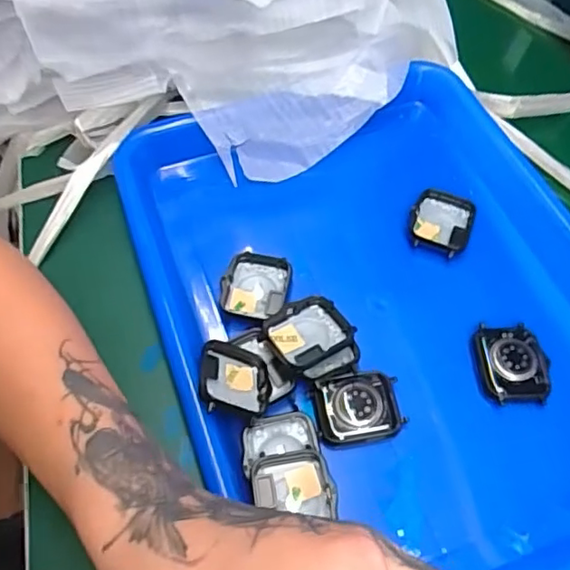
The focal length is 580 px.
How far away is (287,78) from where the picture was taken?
0.40m

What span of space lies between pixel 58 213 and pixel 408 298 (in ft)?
0.72

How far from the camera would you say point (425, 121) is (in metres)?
0.42

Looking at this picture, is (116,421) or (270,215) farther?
(270,215)

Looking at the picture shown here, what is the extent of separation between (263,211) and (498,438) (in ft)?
0.84

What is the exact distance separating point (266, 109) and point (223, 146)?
0.131ft

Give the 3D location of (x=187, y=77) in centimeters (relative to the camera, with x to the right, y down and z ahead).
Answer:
(-6.5, -14.0, 38.8)

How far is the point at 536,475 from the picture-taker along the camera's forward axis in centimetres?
29.6

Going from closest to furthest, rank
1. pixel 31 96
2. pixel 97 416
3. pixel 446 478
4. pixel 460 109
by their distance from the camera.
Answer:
pixel 97 416 < pixel 446 478 < pixel 31 96 < pixel 460 109

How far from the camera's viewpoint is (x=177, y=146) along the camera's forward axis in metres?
0.39

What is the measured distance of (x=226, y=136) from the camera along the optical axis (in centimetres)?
38.5

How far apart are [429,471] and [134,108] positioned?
290 millimetres

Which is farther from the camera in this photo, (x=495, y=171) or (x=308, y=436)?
(x=495, y=171)

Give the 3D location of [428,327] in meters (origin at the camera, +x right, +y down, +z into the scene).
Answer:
(0.083, 0.025, 0.335)

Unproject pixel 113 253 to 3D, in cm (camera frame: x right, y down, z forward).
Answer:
(-10.6, -1.9, 35.7)

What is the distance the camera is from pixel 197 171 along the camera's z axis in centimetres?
41.1

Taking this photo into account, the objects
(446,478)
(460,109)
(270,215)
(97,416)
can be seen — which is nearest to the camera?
(97,416)

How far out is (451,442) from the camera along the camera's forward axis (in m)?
0.31

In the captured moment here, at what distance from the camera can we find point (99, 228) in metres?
0.36

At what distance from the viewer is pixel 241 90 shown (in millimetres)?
402

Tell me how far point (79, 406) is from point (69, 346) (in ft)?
0.13

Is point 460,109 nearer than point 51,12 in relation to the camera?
No

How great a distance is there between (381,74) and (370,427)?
0.770 ft
